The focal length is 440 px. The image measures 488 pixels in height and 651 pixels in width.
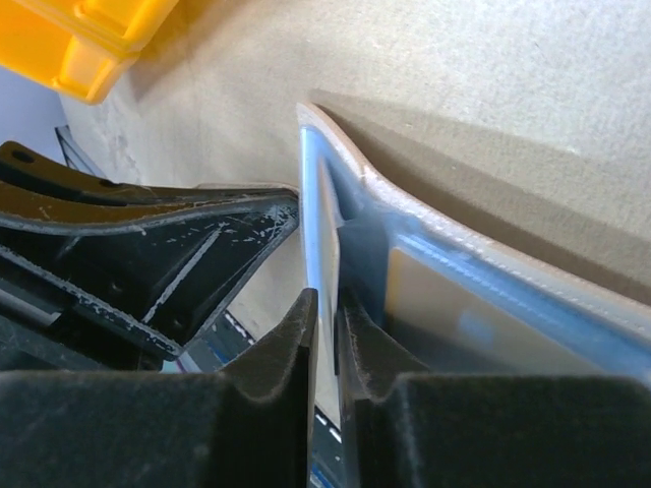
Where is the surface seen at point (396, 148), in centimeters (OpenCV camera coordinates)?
(2.3, -3.1, 14.4)

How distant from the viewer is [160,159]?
0.332 metres

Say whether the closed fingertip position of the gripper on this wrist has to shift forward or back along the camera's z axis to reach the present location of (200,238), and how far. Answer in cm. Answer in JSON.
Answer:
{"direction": "forward", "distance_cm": 2.7}

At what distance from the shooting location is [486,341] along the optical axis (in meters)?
0.139

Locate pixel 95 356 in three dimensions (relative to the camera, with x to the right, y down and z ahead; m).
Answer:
(-0.087, 0.042, 0.166)

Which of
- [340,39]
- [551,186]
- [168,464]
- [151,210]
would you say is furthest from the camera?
[151,210]

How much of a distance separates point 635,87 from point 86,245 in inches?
6.74

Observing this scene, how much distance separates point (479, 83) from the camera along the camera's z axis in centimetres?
11.4

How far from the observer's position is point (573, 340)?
0.117 metres

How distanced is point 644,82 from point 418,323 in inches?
3.96

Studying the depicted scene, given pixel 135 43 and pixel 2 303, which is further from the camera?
pixel 135 43

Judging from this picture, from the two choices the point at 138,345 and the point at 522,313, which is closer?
the point at 522,313

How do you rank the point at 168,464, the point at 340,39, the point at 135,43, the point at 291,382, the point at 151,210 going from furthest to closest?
the point at 135,43 → the point at 151,210 → the point at 340,39 → the point at 291,382 → the point at 168,464

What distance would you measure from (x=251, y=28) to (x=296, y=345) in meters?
0.144

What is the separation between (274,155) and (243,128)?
27 mm

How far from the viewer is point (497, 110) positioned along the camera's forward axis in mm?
113

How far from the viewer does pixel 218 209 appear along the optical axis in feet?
0.568

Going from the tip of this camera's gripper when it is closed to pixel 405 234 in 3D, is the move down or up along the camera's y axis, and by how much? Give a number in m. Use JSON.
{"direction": "up", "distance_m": 0.021}

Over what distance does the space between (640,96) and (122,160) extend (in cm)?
41.9

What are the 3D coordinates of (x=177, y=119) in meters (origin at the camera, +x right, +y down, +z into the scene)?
(-0.093, -0.078, 0.278)

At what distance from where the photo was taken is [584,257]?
108mm

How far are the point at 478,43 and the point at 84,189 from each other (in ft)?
0.497

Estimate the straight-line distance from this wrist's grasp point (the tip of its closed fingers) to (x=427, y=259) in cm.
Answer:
3.6

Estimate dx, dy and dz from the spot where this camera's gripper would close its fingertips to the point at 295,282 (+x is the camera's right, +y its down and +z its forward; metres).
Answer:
(-0.016, 0.002, 0.084)

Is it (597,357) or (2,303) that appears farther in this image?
(2,303)

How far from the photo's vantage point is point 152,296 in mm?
178

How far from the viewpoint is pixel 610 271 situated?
104mm
